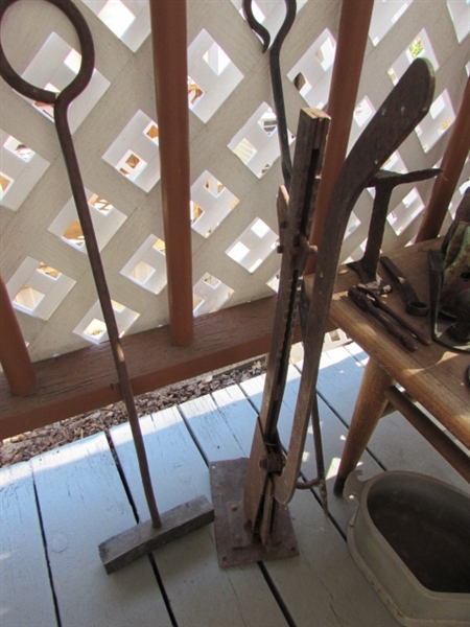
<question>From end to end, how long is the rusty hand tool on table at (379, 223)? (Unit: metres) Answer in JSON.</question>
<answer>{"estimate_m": 0.2}</answer>
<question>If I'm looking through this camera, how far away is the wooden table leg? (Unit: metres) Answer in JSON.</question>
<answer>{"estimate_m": 1.5}</answer>
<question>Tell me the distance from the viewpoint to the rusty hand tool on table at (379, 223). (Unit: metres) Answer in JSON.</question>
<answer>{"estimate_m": 1.3}</answer>
